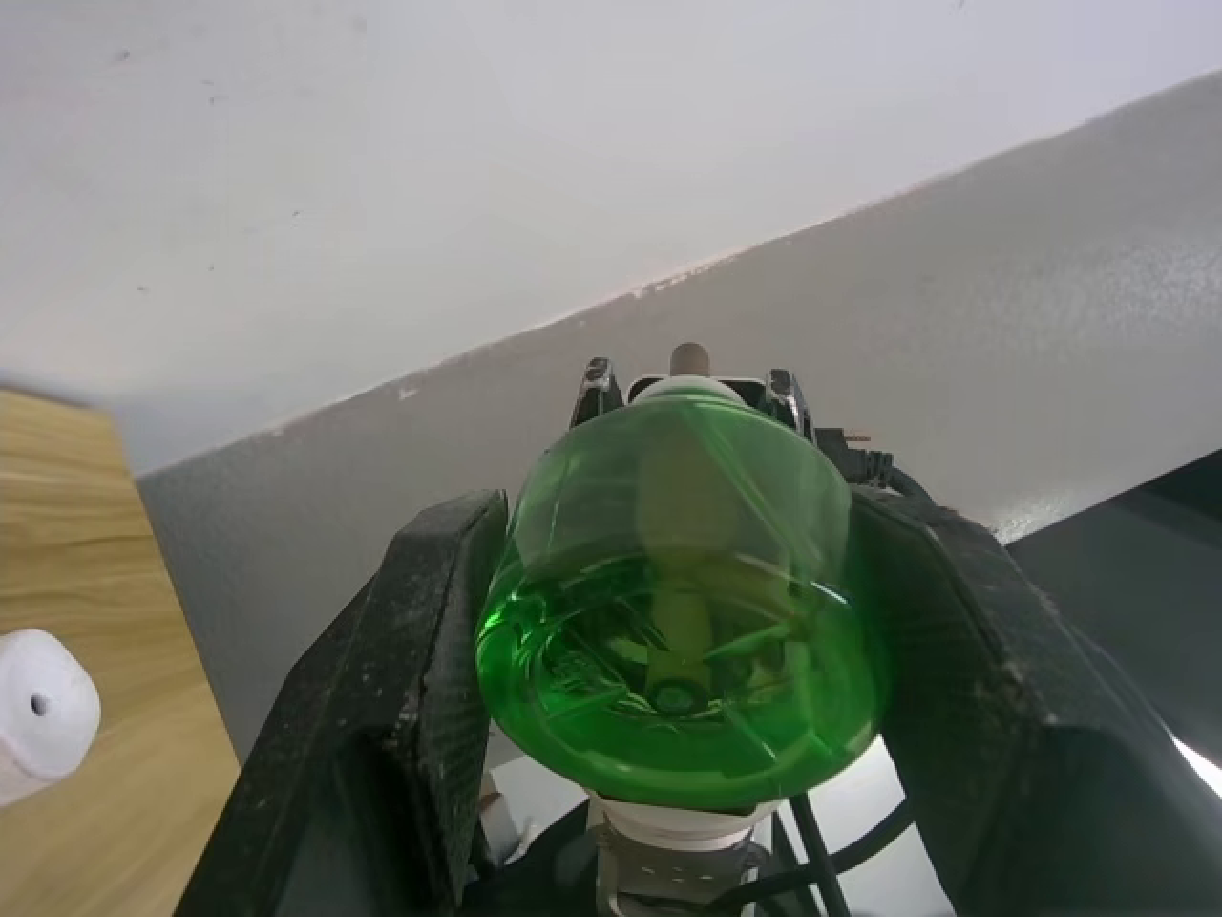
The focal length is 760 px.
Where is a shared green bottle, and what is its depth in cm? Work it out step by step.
Location: (676, 650)
Edge pixels: (631, 406), (705, 809)
Span in the image = sqrt((705 - 631)^2 + (809 - 406)^2) = 410 px
Actual span: about 4.8 cm
Depth = focal length * actual span / span in the image = 760 * 4.8 / 410 = 8.9 cm
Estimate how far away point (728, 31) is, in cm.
39.5
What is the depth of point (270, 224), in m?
0.39
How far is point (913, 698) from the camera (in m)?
0.07
